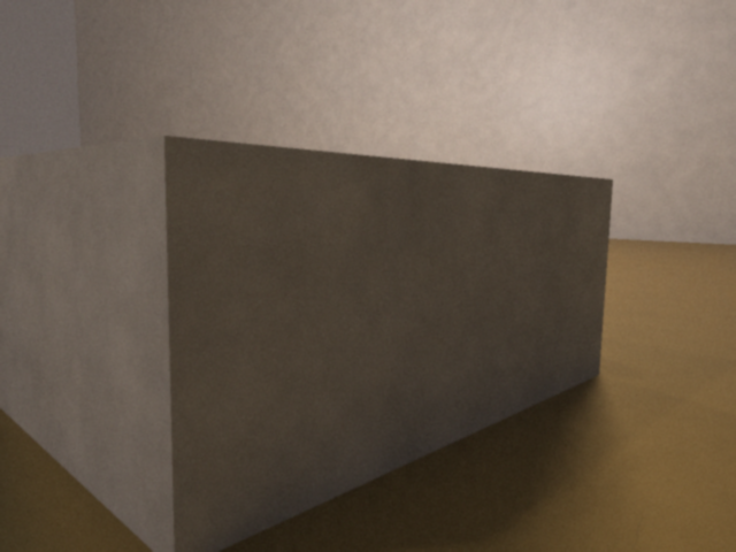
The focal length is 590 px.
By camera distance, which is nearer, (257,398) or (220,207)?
(220,207)

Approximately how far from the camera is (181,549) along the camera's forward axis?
0.23 metres

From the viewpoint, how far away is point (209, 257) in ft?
0.76

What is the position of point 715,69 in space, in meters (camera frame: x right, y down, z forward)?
(1.416, -0.840, 2.387)

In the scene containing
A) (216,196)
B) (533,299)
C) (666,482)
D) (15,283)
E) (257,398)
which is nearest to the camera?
(216,196)

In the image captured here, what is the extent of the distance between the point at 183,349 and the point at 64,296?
0.11 m

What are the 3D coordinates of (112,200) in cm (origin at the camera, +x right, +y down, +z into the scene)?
(-10.9, -3.2, 24.9)

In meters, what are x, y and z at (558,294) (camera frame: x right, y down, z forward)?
(0.145, 0.014, 0.445)

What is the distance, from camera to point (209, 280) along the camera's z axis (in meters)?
0.23

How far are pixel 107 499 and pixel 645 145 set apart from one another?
2.73 metres

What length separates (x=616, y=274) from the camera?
128.0 cm

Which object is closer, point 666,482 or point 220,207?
point 220,207

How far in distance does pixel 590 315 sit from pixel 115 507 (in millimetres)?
381

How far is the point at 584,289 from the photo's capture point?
478 millimetres

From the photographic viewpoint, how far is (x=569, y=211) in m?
0.45

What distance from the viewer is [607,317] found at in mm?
779

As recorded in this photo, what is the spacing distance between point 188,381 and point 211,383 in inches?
0.41

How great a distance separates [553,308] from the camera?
1.451 ft

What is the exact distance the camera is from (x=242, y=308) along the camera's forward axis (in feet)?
0.80

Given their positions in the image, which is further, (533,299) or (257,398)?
(533,299)

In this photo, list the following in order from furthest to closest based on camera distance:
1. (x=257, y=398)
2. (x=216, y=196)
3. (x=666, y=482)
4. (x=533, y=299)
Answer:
1. (x=533, y=299)
2. (x=666, y=482)
3. (x=257, y=398)
4. (x=216, y=196)

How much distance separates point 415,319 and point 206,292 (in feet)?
0.43

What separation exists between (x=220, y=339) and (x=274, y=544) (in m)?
0.09
